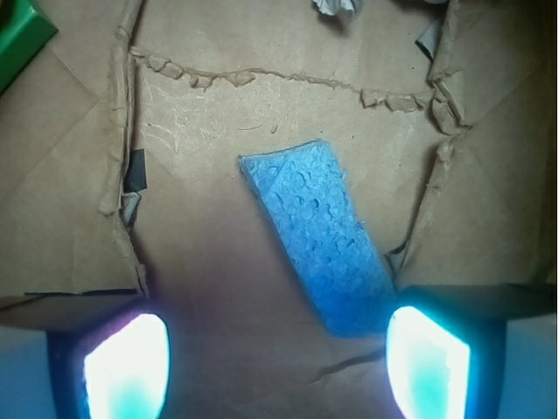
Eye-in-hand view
How far does the surface at [245, 374] lie from the point of view of this shot? Measure in centimetres. Roughly is fine. Number only.
11
Find the flat rectangular light-blue sponge and give the pixel.
[319, 234]
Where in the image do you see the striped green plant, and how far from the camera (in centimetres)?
No striped green plant visible.
